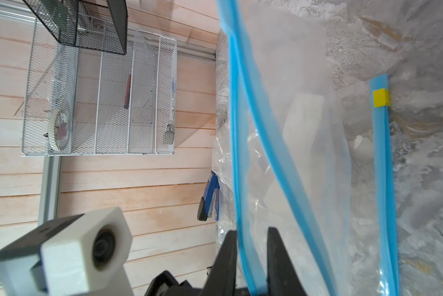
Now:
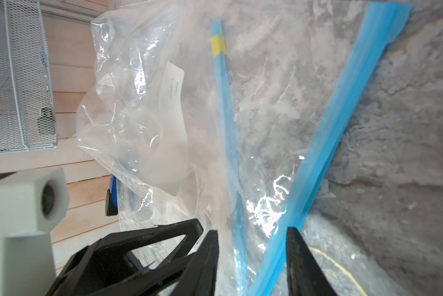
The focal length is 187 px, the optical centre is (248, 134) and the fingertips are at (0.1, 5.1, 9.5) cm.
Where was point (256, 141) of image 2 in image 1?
[432, 198]
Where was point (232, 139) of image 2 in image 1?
[389, 188]
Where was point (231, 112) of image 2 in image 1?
[391, 162]
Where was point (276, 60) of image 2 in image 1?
out of view
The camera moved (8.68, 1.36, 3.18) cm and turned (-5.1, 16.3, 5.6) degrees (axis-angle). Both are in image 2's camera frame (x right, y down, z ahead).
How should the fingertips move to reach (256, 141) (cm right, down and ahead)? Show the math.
Same point in image 1: (432, 198)
Lens distortion: small
With the camera's turn undone = (432, 198) rotated by (5.1, -16.3, -5.6) degrees = (349, 157)
Disparity in x = 349 - 256 = 93 px
Pixels from centre = 349 - 248 = 101 px
Depth = (focal length * move right - pixels from centre * move ahead) / disparity = (187 * 8.68 - 101 * 3.18) / 93 = (1623.16 - 321.18) / 93 = 1301.98 / 93 = 14.0 cm
Right of the camera = (x - centre x) * depth / focal length = (256 - 248) * 14.0 / 187 = 0.6 cm
Down from the camera = (y - centre y) * depth / focal length = (141 - 134) * 14.0 / 187 = 0.5 cm
From the fingertips = (right, down, depth) - fingertips = (0.6, 0.5, 14.0) - (0.1, 5.1, 9.5) = (0.5, -4.6, 4.5) cm
If I closed now, would that point be between the fingertips? no
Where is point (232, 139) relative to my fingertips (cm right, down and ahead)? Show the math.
Same point in image 1: (389, 188)
Lens distortion: small
With the camera's turn undone = (389, 188) rotated by (5.1, -16.3, -5.6) degrees = (320, 154)
Disparity in x = 320 - 232 = 88 px
Pixels from centre = 320 - 248 = 72 px
Depth = (focal length * move right - pixels from centre * move ahead) / disparity = (187 * 8.68 - 72 * 3.18) / 88 = (1623.16 - 228.96) / 88 = 1394.2 / 88 = 15.8 cm
Right of the camera = (x - centre x) * depth / focal length = (232 - 248) * 15.8 / 187 = -1.4 cm
Down from the camera = (y - centre y) * depth / focal length = (139 - 134) * 15.8 / 187 = 0.4 cm
From the fingertips = (right, down, depth) - fingertips = (-1.4, 0.4, 15.8) - (0.1, 5.1, 9.5) = (-1.5, -4.7, 6.3) cm
If I closed now, would that point be between the fingertips? no
